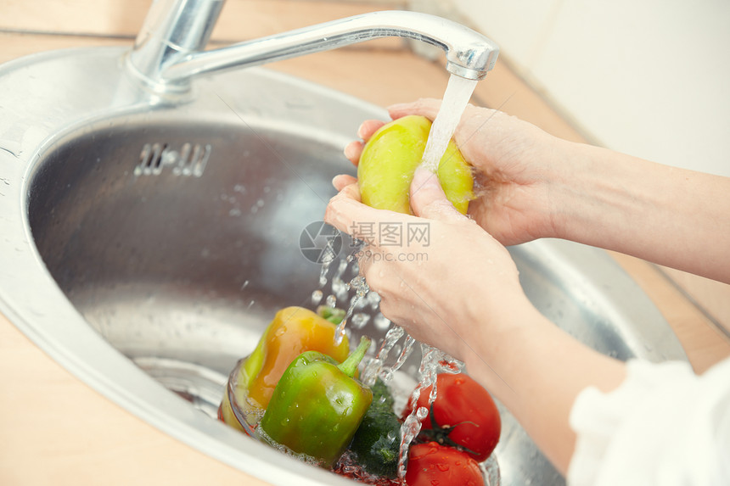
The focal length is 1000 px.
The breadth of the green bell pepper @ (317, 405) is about 6.4 centimetres.
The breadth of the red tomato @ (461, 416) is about 6.9 centimetres.
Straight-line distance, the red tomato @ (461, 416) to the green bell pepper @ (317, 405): 12.6 centimetres.
